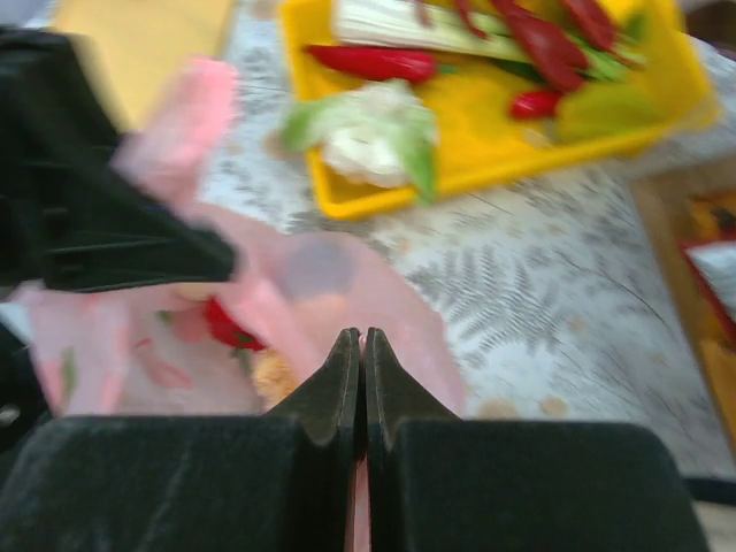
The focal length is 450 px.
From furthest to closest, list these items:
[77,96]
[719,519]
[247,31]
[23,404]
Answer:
[247,31] → [23,404] → [719,519] → [77,96]

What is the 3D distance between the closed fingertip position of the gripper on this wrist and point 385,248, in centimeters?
31.8

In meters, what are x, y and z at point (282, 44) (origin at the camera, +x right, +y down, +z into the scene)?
(-0.100, -0.276, 0.523)

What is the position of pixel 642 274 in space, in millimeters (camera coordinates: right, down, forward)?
(266, -7, 435)

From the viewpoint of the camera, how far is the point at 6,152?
6.30 inches

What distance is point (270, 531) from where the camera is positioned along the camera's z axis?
0.100 ft

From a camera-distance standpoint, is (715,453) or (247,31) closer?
(715,453)

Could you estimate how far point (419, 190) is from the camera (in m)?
0.400

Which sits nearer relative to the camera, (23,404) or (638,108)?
(638,108)

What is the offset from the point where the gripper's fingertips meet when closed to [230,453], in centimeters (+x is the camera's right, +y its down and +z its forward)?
(-0.9, -0.7, -11.7)

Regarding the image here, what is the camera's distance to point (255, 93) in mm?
512

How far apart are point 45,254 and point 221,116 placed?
9.4 cm

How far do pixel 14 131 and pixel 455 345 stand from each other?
1.206ft

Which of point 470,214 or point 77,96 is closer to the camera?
point 77,96

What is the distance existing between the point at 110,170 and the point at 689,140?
19.94 inches

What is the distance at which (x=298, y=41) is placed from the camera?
19.30 inches

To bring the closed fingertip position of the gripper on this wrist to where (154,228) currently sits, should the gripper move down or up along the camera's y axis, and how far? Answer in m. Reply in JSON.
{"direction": "up", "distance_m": 0.042}

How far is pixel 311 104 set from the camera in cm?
42.2

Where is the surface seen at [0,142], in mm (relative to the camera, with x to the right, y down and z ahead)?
(-130, -49, 157)

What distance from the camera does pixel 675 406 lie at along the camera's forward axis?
409 mm

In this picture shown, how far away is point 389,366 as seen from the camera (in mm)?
108

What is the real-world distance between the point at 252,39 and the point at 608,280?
1.559 feet

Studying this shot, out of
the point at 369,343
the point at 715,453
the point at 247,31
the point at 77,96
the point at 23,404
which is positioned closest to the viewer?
the point at 369,343

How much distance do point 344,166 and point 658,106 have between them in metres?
0.307

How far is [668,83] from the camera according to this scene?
0.424 meters

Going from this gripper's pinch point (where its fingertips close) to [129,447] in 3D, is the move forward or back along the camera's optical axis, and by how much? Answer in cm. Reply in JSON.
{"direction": "back", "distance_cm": 11.7}

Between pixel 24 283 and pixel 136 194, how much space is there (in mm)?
62
